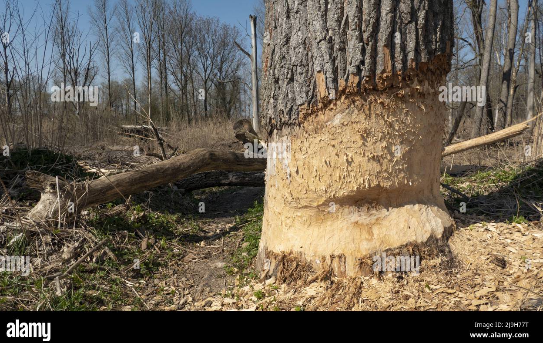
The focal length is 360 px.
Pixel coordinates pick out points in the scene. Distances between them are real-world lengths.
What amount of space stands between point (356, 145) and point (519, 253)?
160 centimetres

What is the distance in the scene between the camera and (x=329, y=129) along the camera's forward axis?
284cm

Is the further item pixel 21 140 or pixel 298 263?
pixel 21 140

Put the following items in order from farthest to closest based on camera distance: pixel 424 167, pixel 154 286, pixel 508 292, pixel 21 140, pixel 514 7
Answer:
pixel 514 7, pixel 21 140, pixel 154 286, pixel 424 167, pixel 508 292

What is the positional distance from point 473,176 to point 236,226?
11.6ft

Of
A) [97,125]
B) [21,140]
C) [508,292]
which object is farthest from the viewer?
[97,125]

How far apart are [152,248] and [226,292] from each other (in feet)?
4.83

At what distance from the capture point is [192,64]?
26.5 m

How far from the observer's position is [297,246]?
120 inches

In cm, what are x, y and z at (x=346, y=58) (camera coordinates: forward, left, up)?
(272, -58, 86)

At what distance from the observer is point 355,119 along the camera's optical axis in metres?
2.77

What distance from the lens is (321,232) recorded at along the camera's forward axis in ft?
9.83

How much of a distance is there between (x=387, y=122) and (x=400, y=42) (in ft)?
1.96

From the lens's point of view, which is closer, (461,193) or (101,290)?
(101,290)

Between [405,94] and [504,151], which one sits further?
[504,151]

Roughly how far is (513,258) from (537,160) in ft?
8.57

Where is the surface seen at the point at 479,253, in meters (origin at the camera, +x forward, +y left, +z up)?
(2.91, -1.69, -0.66)

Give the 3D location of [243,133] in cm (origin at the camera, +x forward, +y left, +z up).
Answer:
(615, 49, 66)

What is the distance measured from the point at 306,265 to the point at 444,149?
12.8ft

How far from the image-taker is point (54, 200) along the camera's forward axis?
155 inches

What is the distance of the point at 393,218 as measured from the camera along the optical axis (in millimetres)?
2927

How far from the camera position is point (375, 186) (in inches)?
112

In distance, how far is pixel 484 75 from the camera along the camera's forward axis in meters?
9.71
